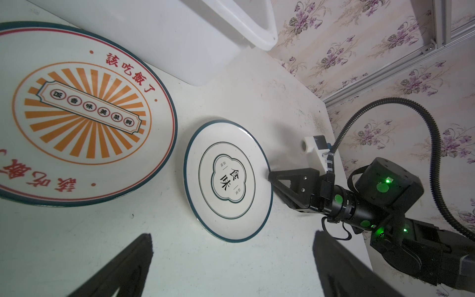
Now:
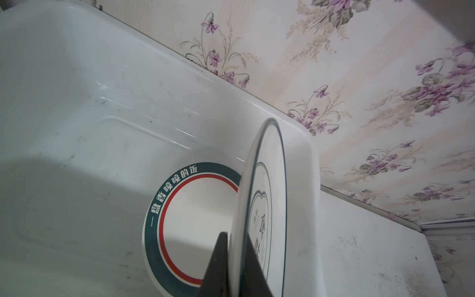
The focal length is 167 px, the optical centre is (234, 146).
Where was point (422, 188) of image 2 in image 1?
[326, 52]
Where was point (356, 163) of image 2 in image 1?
[287, 17]
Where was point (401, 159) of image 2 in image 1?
[317, 10]
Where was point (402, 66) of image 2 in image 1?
out of view
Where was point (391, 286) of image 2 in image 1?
[305, 118]
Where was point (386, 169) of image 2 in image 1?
[306, 26]
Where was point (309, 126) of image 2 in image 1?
out of view
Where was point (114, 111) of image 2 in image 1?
out of view
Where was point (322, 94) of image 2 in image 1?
out of view
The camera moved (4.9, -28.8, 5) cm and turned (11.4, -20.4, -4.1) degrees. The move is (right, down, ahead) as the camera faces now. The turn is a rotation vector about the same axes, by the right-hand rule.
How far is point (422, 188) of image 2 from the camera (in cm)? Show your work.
Match in image 1: (326, 52)
Lens distortion: small, but non-square pixels can throw off triangulation
Depth by eye ≈ 45.1 cm
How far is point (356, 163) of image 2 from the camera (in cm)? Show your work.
Match in image 1: (287, 17)
Lens distortion: small, but non-square pixels can throw off triangulation
Depth by eye ≈ 41.7 cm
